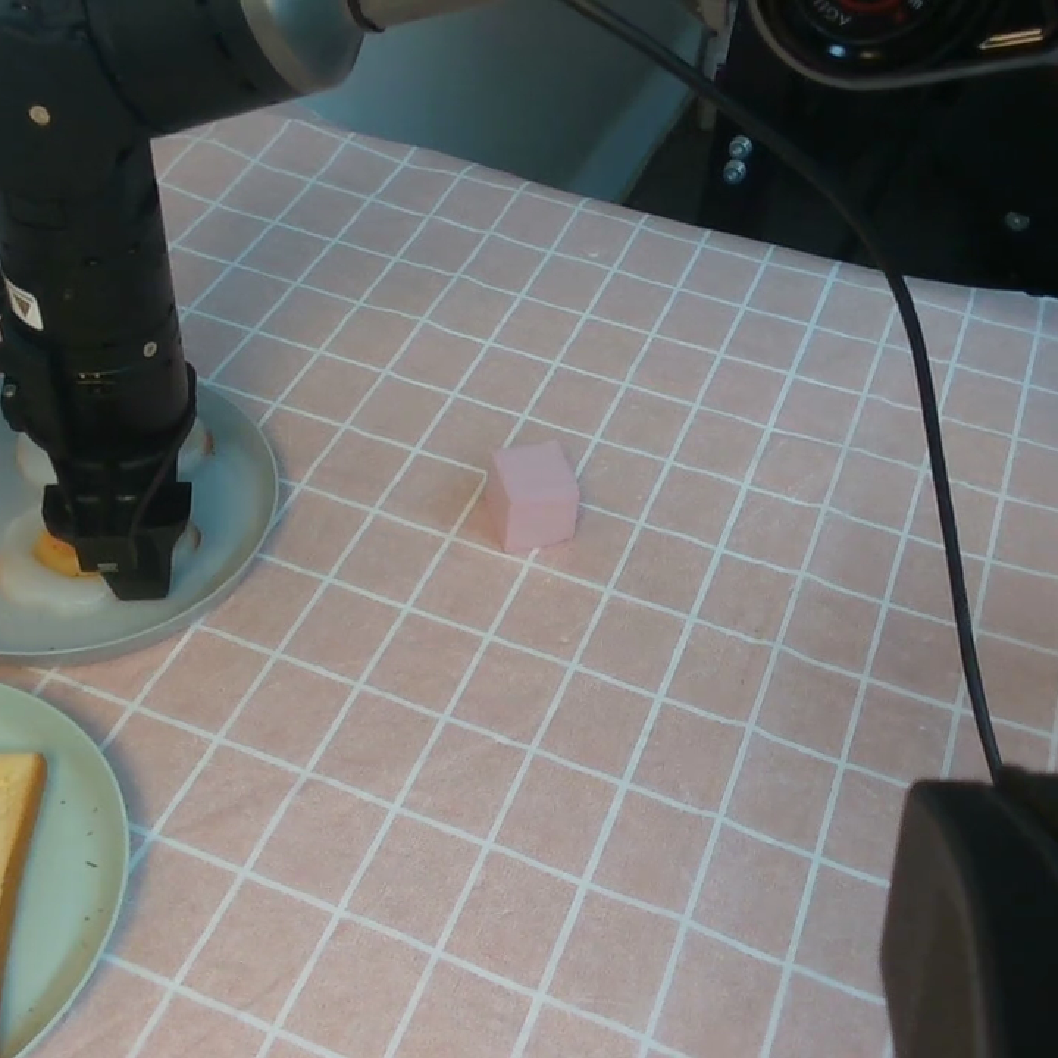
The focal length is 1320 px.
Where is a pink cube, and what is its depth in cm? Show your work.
Pixel: (534, 479)
Opposite edges: (523, 447), (541, 547)
Apparent size = √((541 − 523)² + (547 − 447)²) = 102 px
Real size ≈ 5.1 cm
Depth = focal length × real size ÷ apparent size = 1320 × 5.1 ÷ 102 = 66.0 cm
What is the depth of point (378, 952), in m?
0.498
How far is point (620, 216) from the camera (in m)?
0.881
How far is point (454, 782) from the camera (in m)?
0.555
